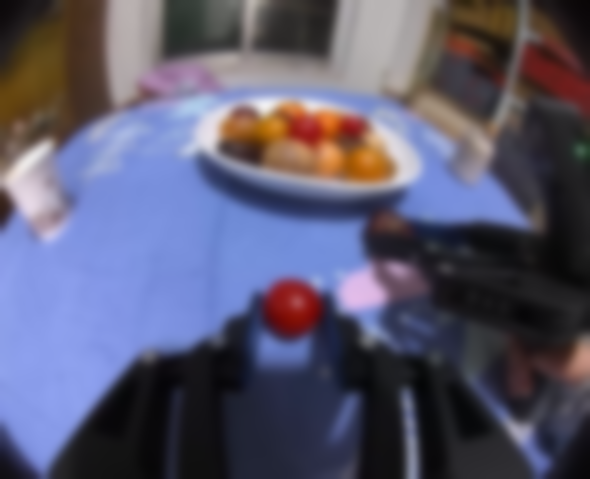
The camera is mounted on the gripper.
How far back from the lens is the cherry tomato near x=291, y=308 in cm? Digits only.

10.2

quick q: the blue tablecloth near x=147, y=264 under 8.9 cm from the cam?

no

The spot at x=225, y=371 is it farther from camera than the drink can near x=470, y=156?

no

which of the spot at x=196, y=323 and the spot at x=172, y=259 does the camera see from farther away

spot at x=172, y=259

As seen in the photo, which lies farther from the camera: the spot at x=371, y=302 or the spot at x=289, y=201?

spot at x=289, y=201

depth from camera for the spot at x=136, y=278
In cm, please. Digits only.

12.6

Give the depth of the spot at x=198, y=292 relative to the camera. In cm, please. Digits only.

12.8

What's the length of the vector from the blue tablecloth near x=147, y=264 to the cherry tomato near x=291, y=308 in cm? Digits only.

10.7

